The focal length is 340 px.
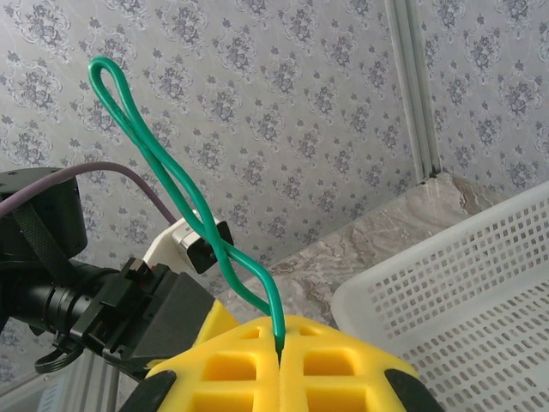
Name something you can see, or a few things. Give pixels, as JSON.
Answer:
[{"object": "green cable", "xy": [274, 310]}]

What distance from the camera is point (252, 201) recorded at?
640mm

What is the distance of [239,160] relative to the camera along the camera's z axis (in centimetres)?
60.2

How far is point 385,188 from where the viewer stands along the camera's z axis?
0.731 metres

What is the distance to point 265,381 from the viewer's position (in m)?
0.061

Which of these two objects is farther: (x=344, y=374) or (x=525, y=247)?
(x=525, y=247)

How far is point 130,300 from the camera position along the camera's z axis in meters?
0.206

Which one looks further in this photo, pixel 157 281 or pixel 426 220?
pixel 426 220

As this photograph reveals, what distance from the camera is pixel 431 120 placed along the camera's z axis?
0.666 metres

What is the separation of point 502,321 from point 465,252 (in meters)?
0.087

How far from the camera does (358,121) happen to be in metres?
0.649

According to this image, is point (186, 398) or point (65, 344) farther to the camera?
point (65, 344)

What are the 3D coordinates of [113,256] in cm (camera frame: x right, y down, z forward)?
(-28.8, 8.8, 59.2)

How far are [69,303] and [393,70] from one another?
0.634 metres

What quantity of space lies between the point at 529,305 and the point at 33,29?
713 mm

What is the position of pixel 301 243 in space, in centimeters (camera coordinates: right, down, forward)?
(5.5, 7.9, 71.5)

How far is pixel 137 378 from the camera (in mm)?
206

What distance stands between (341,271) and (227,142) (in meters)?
0.293
